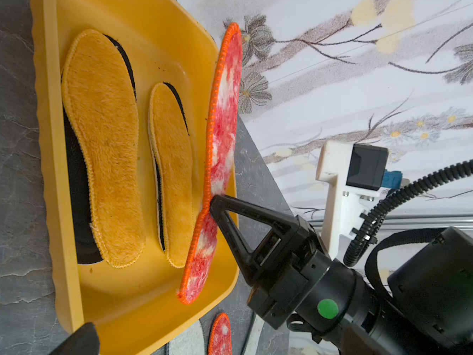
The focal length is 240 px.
gripper-frame offset to the orange-yellow insoles at (105, 147):
11.5 cm to the left, 2.9 cm up, 16.9 cm forward.
